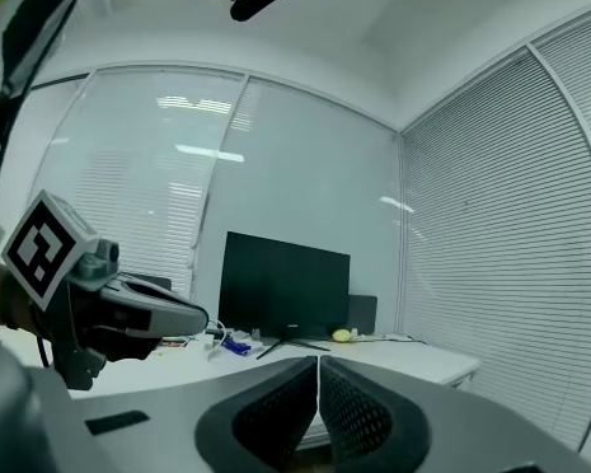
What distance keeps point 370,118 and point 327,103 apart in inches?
12.97

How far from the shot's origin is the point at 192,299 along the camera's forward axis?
797 mm

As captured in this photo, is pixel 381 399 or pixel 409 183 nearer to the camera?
pixel 381 399

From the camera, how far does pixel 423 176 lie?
3.429 ft

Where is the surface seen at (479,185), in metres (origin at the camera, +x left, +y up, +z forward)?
(-0.859, 0.284, 0.679)

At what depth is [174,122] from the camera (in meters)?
0.910

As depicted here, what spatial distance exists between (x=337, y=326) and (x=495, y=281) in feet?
2.516

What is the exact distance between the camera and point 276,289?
0.743 m

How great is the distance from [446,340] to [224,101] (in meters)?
1.743

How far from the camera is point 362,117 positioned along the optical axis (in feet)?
4.056

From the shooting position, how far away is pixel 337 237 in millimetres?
1029

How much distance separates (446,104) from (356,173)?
74.9 cm

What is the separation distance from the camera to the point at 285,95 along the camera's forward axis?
3.630 feet

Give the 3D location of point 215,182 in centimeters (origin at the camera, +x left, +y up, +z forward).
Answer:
(38.7, 26.5, 91.7)

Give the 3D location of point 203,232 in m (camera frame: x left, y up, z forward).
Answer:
(0.420, 0.028, 0.865)

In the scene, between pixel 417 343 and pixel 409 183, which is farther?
pixel 409 183

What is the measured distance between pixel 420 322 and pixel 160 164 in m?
1.596

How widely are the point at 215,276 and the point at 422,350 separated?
3.405ft

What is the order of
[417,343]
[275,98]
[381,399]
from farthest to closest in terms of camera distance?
[275,98], [417,343], [381,399]

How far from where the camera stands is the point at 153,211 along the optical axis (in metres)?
0.818

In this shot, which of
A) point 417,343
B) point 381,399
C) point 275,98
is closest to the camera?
point 381,399

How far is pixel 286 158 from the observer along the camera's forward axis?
3.389 ft

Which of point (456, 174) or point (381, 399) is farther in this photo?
point (456, 174)
